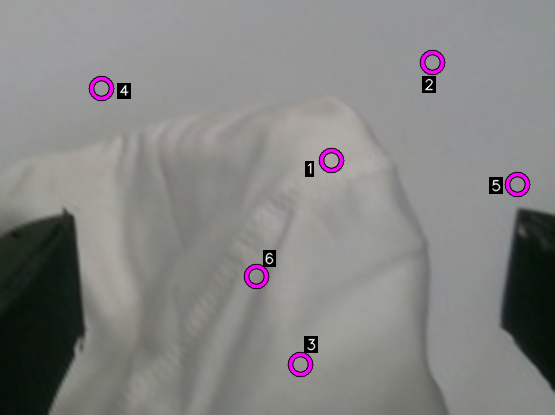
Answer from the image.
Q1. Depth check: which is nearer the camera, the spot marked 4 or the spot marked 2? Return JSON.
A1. {"estimate": "spot marked 4"}

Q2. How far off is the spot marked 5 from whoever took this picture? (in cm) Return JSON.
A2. {"estimate_cm": 24.5}

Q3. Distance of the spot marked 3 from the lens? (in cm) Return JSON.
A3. {"estimate_cm": 8.6}

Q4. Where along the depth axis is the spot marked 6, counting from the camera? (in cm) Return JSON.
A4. {"estimate_cm": 9.6}

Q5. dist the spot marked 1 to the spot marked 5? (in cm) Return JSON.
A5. {"estimate_cm": 16.6}

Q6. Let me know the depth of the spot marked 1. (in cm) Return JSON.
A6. {"estimate_cm": 10.6}

